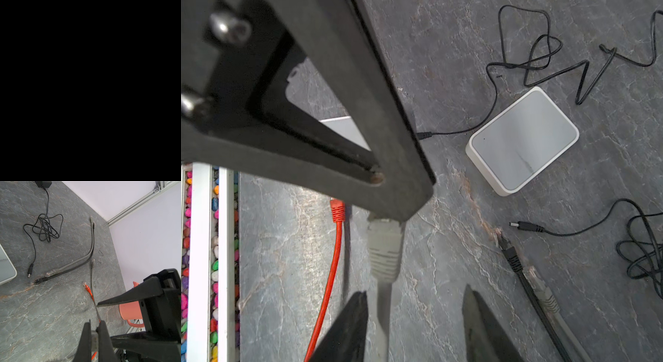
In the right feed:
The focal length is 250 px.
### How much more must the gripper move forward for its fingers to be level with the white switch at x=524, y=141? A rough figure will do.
181 mm

